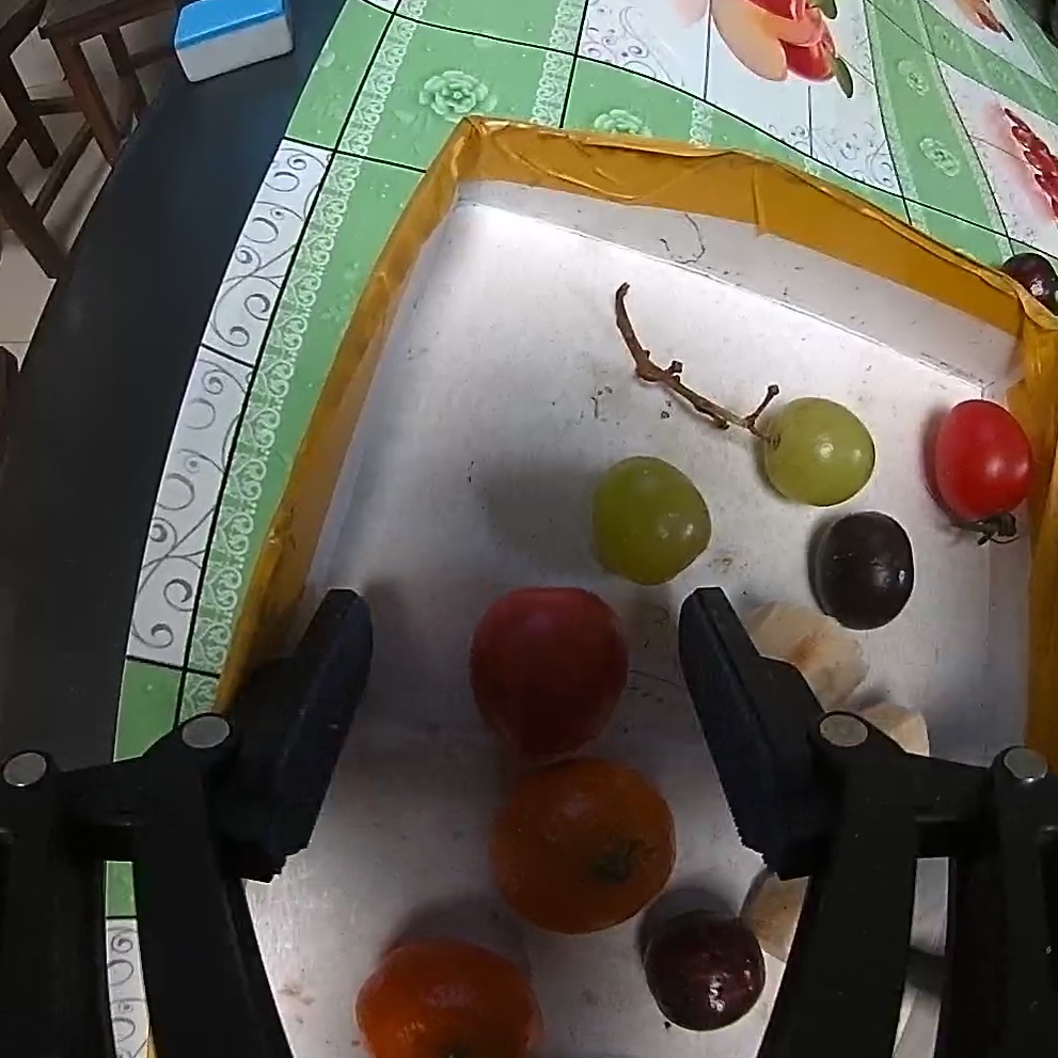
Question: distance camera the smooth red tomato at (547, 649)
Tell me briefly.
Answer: Around 0.112 meters.

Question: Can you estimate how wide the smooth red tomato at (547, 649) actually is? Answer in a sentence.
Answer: It's about 0.029 meters across.

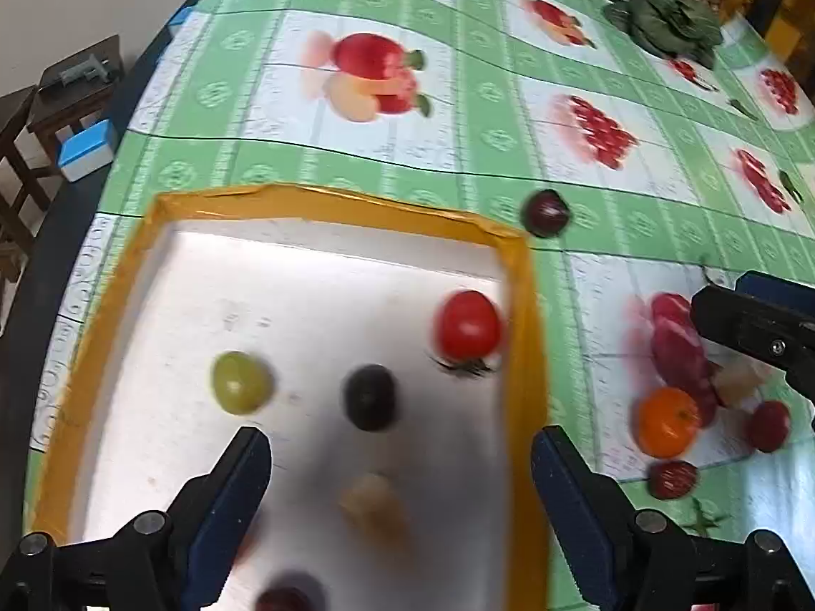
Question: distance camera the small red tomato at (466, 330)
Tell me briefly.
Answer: Around 0.190 meters.

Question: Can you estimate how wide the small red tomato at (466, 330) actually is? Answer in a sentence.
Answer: It's about 0.029 meters across.

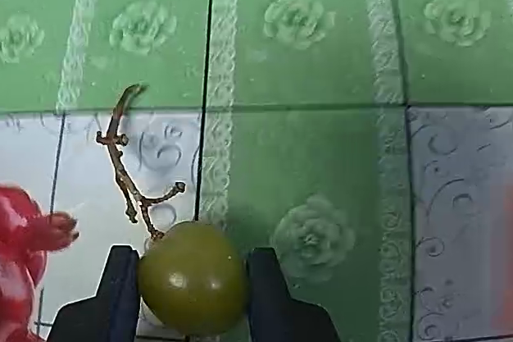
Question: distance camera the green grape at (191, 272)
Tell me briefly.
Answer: Around 0.113 meters.

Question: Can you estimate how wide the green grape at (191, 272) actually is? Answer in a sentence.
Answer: It's about 0.025 meters across.

